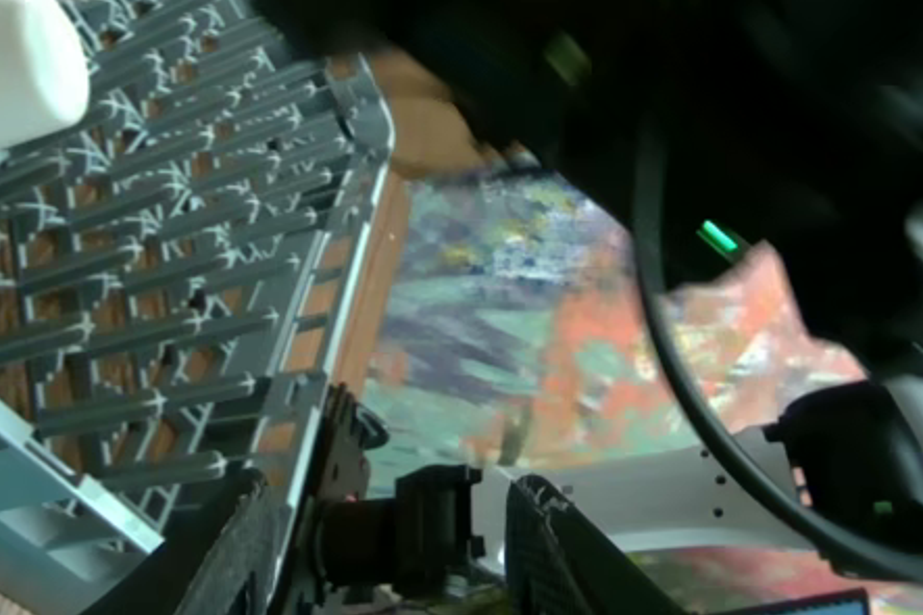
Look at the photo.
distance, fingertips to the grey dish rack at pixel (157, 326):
0.297m
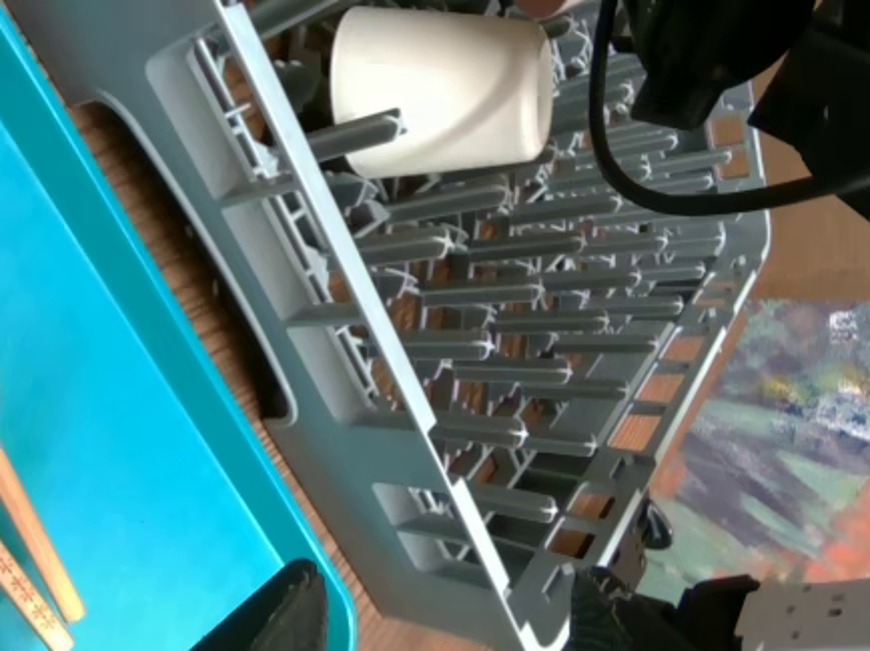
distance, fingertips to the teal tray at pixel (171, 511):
0.223m
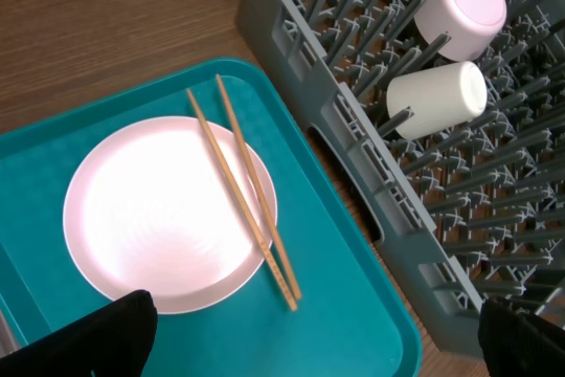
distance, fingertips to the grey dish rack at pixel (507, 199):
0.417m
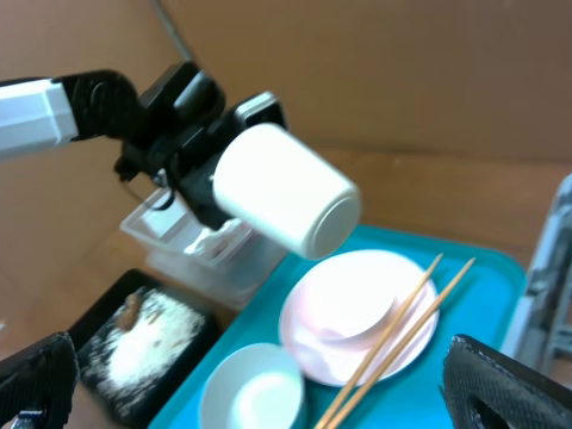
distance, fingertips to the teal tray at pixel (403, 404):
0.342m
